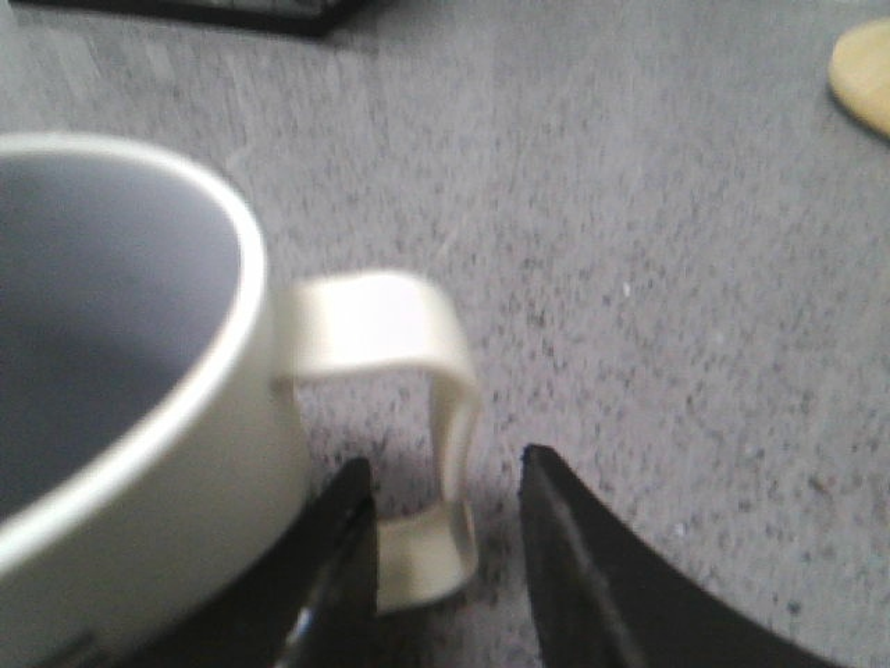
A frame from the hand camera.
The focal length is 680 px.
### Estimate the camera's range to the cup.
5.4 cm.

### Which way should I jog the tool to line it up with the cup, left or right?
Left.

### Using the camera on my hand, how far up or down is the cup from where I point?
Up 4.2 cm.

